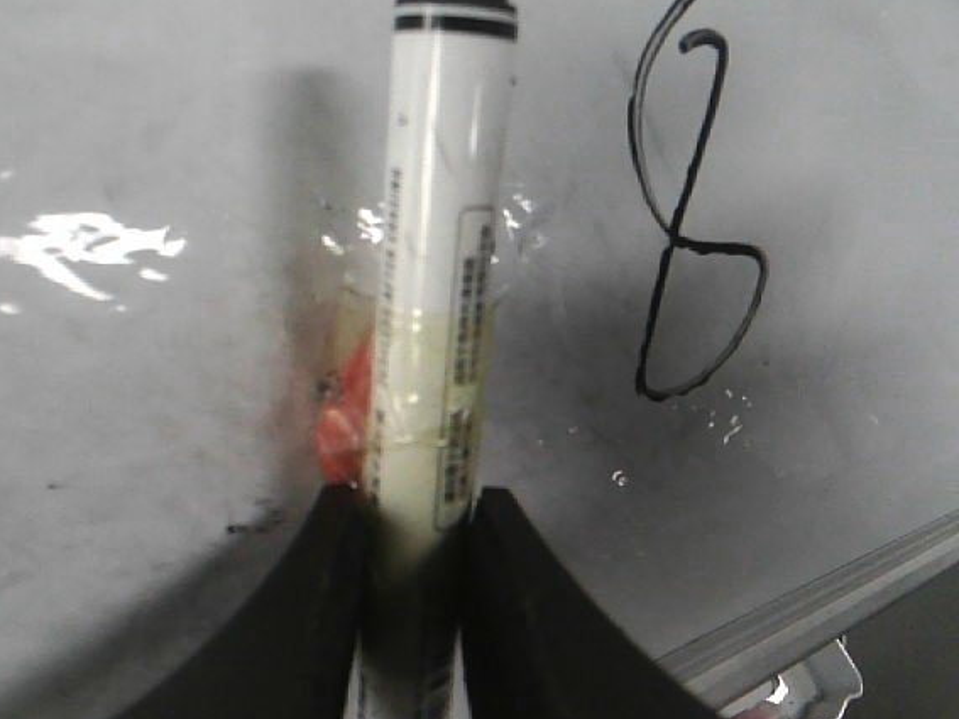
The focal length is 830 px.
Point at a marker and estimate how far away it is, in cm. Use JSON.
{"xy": [454, 48], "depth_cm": 8.8}
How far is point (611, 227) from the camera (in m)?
0.171
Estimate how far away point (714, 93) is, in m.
0.185
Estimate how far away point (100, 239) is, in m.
0.109
